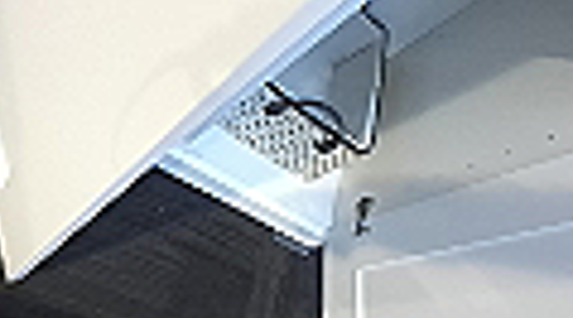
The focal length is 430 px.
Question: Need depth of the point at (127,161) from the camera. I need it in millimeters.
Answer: 266 mm

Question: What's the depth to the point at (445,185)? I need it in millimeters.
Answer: 785 mm

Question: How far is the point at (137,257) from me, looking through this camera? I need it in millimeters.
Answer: 770 mm

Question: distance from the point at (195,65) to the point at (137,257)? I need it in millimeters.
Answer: 652 mm

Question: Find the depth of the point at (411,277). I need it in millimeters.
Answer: 761 mm

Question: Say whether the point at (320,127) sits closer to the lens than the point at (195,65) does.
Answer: no

